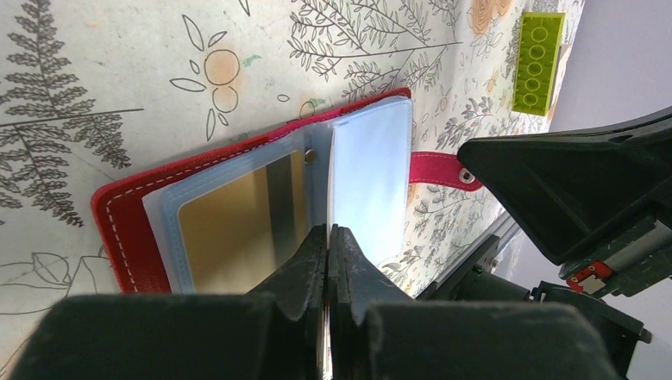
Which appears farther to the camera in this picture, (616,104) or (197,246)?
(616,104)

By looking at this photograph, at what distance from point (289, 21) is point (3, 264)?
10.8 cm

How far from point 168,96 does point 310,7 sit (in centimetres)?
6.4

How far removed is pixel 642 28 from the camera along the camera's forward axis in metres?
0.491

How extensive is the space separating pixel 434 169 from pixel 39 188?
0.624 ft

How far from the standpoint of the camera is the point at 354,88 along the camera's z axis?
0.556 feet

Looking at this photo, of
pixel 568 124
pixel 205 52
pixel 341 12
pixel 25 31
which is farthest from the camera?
pixel 568 124

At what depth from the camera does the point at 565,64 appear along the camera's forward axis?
541 mm

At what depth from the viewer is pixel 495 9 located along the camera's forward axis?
270 millimetres

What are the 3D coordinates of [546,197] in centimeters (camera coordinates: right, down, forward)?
(10.6, 0.4, 18.6)

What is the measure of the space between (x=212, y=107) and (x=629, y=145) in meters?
0.167

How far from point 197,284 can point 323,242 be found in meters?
0.047

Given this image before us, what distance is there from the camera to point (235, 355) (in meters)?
0.030

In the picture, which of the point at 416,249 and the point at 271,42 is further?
the point at 416,249

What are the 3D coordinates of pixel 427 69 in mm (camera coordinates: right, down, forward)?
(54, -71, 217)

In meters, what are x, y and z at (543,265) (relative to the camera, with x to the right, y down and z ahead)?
(0.372, 0.137, 0.663)

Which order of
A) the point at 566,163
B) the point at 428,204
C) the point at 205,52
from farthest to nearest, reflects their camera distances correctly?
the point at 428,204 → the point at 566,163 → the point at 205,52

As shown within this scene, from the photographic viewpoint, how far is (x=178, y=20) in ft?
0.331

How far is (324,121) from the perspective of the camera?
154 millimetres

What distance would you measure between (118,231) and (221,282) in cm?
4.4

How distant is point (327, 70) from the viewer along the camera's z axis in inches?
5.99

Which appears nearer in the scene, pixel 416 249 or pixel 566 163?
pixel 566 163

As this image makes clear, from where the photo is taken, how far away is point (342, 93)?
0.165 m
